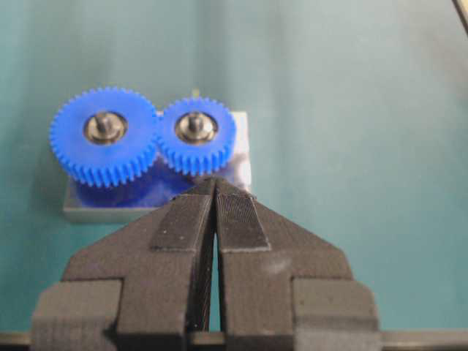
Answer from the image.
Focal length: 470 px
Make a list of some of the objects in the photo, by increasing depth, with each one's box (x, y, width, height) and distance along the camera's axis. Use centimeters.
blue plastic gear: [50, 87, 107, 100], 34.3 cm
blue plastic gear: [156, 97, 80, 79], 34.7 cm
silver metal block: [63, 112, 189, 111], 39.9 cm

